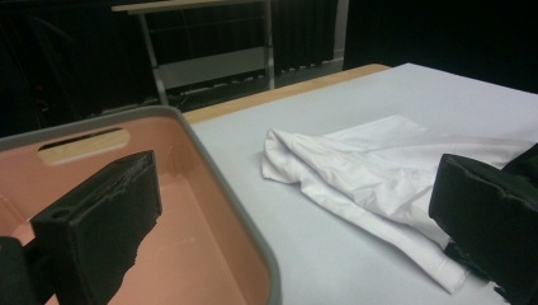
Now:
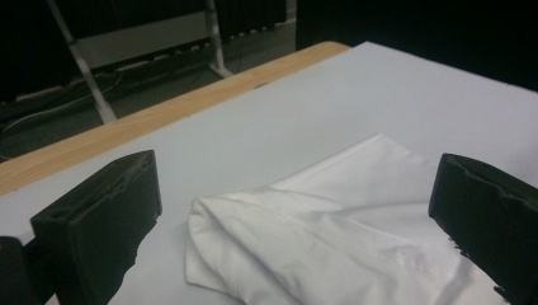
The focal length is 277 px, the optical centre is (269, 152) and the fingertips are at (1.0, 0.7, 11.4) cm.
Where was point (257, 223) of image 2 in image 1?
[308, 149]
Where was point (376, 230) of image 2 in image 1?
[387, 161]
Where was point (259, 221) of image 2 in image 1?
[309, 148]
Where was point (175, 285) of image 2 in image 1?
[256, 177]
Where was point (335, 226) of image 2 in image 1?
[360, 156]
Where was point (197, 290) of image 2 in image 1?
[269, 180]
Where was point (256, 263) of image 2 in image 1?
[308, 167]
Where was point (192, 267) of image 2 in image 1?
[266, 170]
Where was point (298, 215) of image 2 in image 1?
[336, 149]
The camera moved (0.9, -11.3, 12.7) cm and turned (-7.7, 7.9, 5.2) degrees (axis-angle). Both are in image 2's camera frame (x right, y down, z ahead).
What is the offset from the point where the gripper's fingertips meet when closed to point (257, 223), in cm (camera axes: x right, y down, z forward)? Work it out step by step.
In image 1: (308, 149)
Lens distortion: small
With the camera's turn undone = (308, 149) rotated by (7.7, -7.9, -5.2) degrees = (268, 110)
Shift in y = 110 - 223 = -113 px
Pixels from centre = 110 - 152 = -42 px
Depth = (focal length * move down - pixels from centre * move ahead) / shift = (277 * (-11.3) - (-42) * 12.7) / (-113) = (-3130.1 - (-533.4)) / (-113) = -2596.7 / (-113) = 23.0 cm
Right of the camera = (x - centre x) * depth / focal length = (257 - 269) * 23.0 / 277 = -1.0 cm
Down from the camera = (y - centre y) * depth / focal length = (223 - 152) * 23.0 / 277 = 5.9 cm
Offset = (right, down, depth) - fingertips = (-1.0, 5.9, 23.0) - (1.0, 0.7, 11.4) = (-2.0, 5.2, 11.6) cm
Between the fingers? no
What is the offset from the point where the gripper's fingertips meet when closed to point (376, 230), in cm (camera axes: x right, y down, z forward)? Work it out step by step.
In image 1: (387, 161)
Lens distortion: small
With the camera's turn undone = (387, 161) rotated by (7.7, -7.9, -5.2) degrees = (343, 115)
Shift in y = 115 - 230 = -115 px
Pixels from centre = 115 - 152 = -37 px
Depth = (focal length * move down - pixels from centre * move ahead) / shift = (277 * (-11.3) - (-37) * 12.7) / (-115) = (-3130.1 - (-469.9)) / (-115) = -2660.2 / (-115) = 23.1 cm
Right of the camera = (x - centre x) * depth / focal length = (376 - 269) * 23.1 / 277 = 8.9 cm
Down from the camera = (y - centre y) * depth / focal length = (230 - 152) * 23.1 / 277 = 6.5 cm
Offset = (right, down, depth) - fingertips = (8.9, 6.5, 23.1) - (1.0, 0.7, 11.4) = (7.9, 5.8, 11.7) cm
Between the fingers? no
